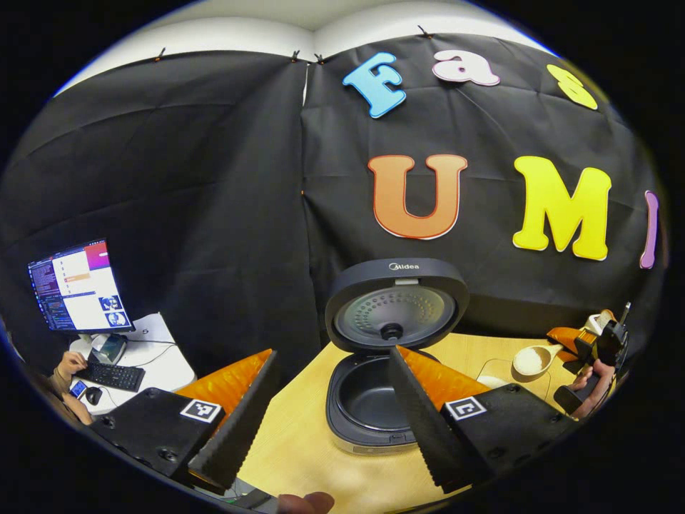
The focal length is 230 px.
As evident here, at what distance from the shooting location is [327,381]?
1.601 ft

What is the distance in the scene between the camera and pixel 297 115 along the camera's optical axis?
30.63 inches

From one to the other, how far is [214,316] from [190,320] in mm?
107

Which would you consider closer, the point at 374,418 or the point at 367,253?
the point at 374,418

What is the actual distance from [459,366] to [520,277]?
32.2 centimetres

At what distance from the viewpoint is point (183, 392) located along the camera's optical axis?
0.068 metres

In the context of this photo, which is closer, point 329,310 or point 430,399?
point 430,399

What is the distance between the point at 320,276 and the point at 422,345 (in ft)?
2.011

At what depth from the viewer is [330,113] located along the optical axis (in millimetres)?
741

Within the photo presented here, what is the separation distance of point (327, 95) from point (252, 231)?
724 mm

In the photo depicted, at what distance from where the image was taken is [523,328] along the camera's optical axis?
1.687 ft

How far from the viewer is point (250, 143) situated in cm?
70.1

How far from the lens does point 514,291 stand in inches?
19.38

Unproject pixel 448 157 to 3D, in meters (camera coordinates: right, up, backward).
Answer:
(0.310, 0.329, -0.548)

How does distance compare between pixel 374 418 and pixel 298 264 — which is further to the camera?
pixel 298 264

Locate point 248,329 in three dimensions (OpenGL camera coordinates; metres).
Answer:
(-0.393, -0.346, -0.849)

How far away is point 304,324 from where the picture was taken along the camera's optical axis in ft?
3.152

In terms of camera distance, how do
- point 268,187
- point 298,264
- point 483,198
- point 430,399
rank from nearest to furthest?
1. point 430,399
2. point 483,198
3. point 268,187
4. point 298,264

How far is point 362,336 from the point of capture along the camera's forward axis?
0.379 meters

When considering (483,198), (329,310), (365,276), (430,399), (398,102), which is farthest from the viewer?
(398,102)

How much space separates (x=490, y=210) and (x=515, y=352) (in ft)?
1.591

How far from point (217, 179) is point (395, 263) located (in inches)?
28.30

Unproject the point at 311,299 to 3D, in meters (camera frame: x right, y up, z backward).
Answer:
(-0.134, -0.209, -0.958)
